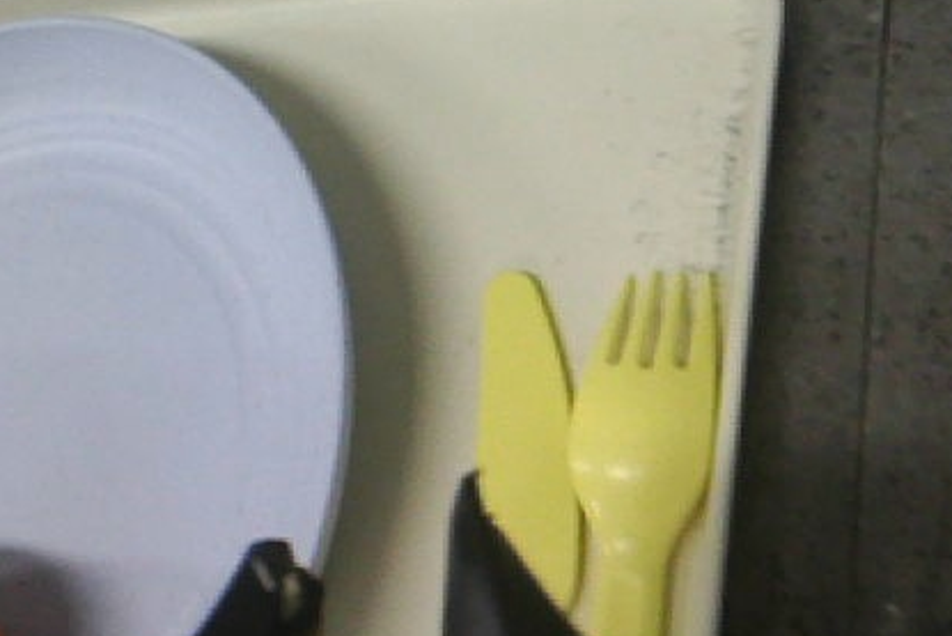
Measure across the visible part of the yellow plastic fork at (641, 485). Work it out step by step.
Actual size ≈ 2.3 cm
Edge pixels: (573, 479), (704, 492)
Apparent size = √((704 − 573)² + (492 − 479)²) = 132 px
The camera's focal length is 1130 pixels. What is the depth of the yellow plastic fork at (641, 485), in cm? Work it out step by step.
Depth = focal length × actual size / apparent size = 1130 × 2.3 / 132 = 19.7 cm
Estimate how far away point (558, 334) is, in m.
0.23
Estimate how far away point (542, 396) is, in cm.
21.9
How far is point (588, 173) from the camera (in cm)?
23.7
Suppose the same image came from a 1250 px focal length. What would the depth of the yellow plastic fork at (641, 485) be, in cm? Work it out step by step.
Depth = focal length × actual size / apparent size = 1250 × 2.3 / 132 = 21.8 cm
